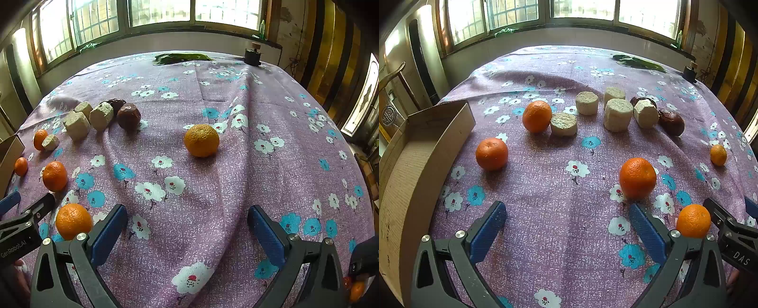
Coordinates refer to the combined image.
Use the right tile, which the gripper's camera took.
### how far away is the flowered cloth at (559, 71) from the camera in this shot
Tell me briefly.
28.8 cm, roughly.

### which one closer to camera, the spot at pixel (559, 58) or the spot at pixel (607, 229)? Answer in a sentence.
The spot at pixel (607, 229) is in front.

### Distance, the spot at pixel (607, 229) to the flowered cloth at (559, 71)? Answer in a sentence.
The distance is about 32.1 cm.

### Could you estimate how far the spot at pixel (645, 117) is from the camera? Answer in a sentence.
I'd estimate 15.8 cm.

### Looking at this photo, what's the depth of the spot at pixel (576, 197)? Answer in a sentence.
It's roughly 11.8 cm from the lens.

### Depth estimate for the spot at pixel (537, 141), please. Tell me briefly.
15.7 cm, roughly.

